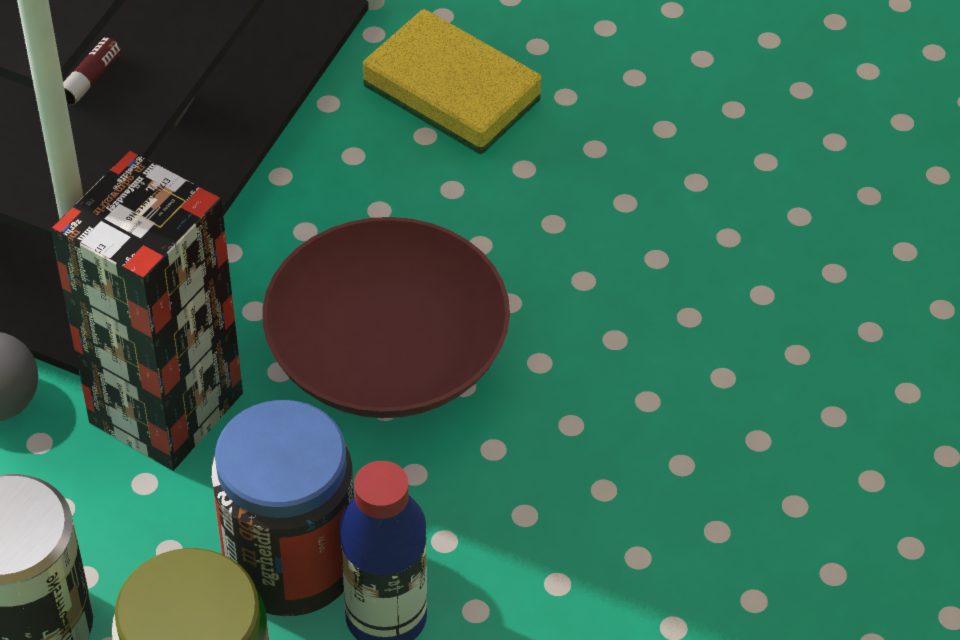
[request] Need depth of the sponge located at (452, 81) from the camera. Roughly is fine.
[reply] That's 168 cm.
[request] Where along the depth axis is the bottle located at (384, 556), counting from the camera? Roughly is fine.
[reply] Depth: 135 cm.
[request] Less than 200 cm between the lens and the battery located at (90, 69)?
[reply] Yes
